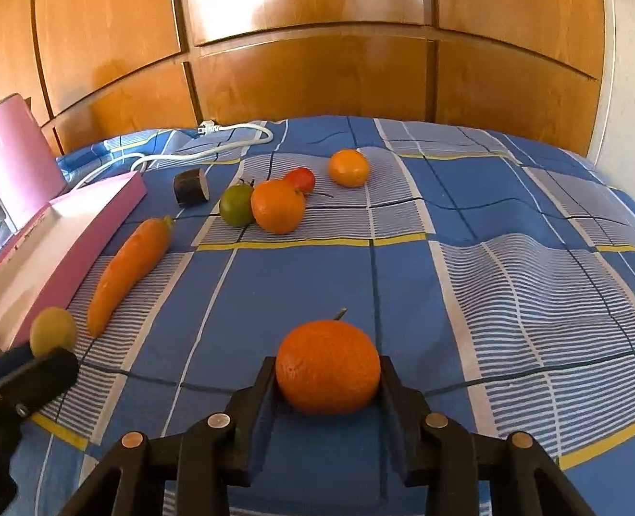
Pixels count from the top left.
Q1. What's the depth to the blue checked bedspread at (501, 218) in inches? Leave out the unit.
A1. 7.8

Q2. How far does the camera sit from the bright orange mandarin at (328, 365) in inches? Leave out the unit.
A2. 3.6

Q3. Which sits in front relative to the camera, the green tomato at (235, 206) or pixel (564, 313)?
A3. pixel (564, 313)

Q4. Where along the depth axis is pixel (141, 332), counting from the camera in inches? Leave out the unit.
A4. 5.8

Q5. Is pixel (504, 418) farther from the camera than pixel (202, 70), or is it the other way around?
A5. pixel (202, 70)

